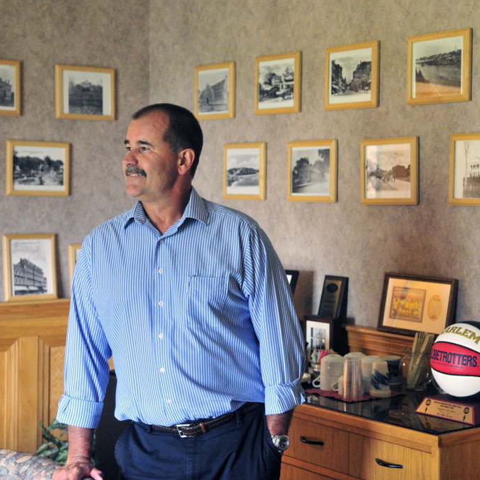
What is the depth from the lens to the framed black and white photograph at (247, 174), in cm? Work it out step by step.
Opposite edges: (244, 142), (244, 199)
Real span across the view ≈ 29.6 cm
Apparent span = 199 − 142 = 57 px
Focal length ≈ 700 px
Depth = focal length × real span / apparent span = 700 × 29.6 / 57 = 363.5 cm
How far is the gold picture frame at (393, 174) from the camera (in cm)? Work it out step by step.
Opposite edges: (389, 138), (389, 204)
Real span across the view ≈ 29.2 cm
Apparent span = 204 − 138 = 66 px
Depth = focal length × real span / apparent span = 700 × 29.2 / 66 = 309.7 cm
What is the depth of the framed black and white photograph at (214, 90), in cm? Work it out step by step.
Opposite edges: (214, 63), (214, 119)
Real span across the view ≈ 30.1 cm
Apparent span = 119 − 63 = 56 px
Depth = focal length × real span / apparent span = 700 × 30.1 / 56 = 376.2 cm
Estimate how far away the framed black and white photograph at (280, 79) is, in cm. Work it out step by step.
Opposite edges: (278, 54), (278, 113)
Real span across the view ≈ 29.8 cm
Apparent span = 113 − 54 = 59 px
Depth = focal length × real span / apparent span = 700 × 29.8 / 59 = 353.6 cm
